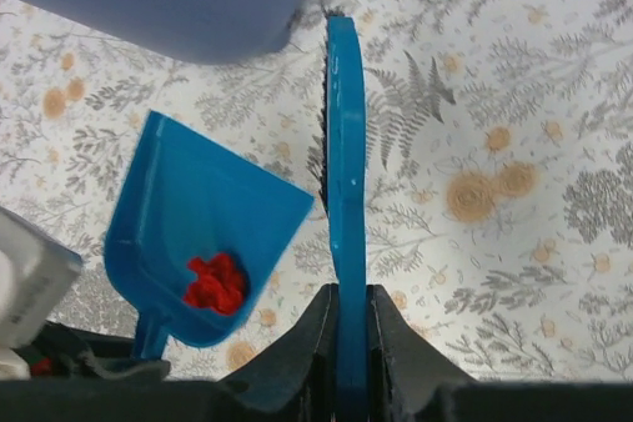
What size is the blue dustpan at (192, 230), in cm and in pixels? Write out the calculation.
True size ≈ 13.0 cm
Endpoints: (136, 334), (234, 154)
Size in pixels = sqrt((234 - 136)^2 + (334 - 154)^2) = 205 px
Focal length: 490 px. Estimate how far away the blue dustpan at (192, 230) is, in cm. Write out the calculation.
Distance from the camera = focal length * true size / size in pixels = 490 * 13.0 / 205 = 31.1 cm
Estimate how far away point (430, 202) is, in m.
0.45
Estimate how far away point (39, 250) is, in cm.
17.2
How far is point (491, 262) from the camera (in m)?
0.43
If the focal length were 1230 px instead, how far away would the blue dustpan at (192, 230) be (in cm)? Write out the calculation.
Distance from the camera = focal length * true size / size in pixels = 1230 * 13.0 / 205 = 78.0 cm
